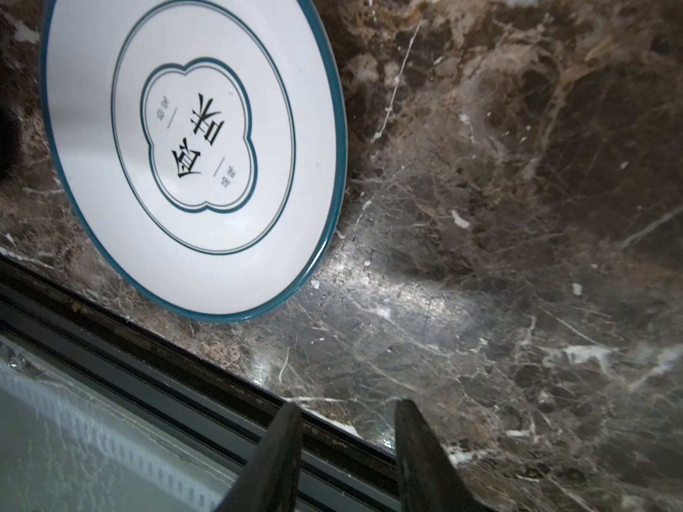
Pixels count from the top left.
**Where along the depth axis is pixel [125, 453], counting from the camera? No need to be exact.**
27 cm

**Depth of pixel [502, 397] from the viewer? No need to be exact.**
15 cm

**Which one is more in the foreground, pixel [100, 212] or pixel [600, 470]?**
pixel [600, 470]

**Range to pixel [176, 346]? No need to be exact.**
22 cm

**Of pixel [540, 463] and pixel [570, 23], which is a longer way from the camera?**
pixel [540, 463]

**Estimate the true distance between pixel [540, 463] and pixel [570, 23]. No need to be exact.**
19 cm

